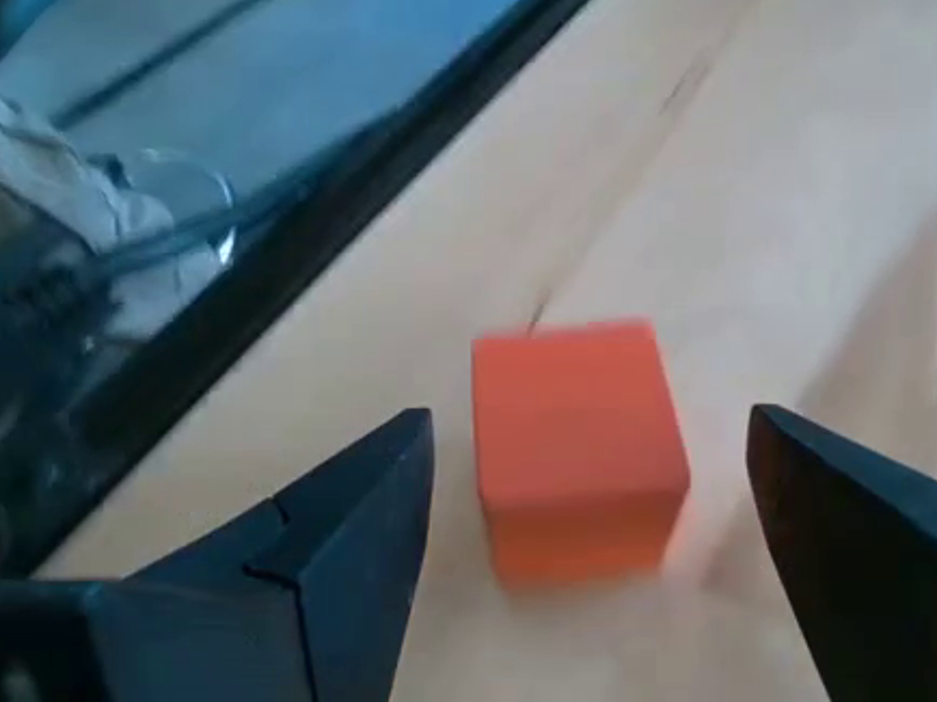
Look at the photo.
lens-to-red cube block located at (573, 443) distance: 96 millimetres
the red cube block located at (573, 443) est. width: 28 millimetres
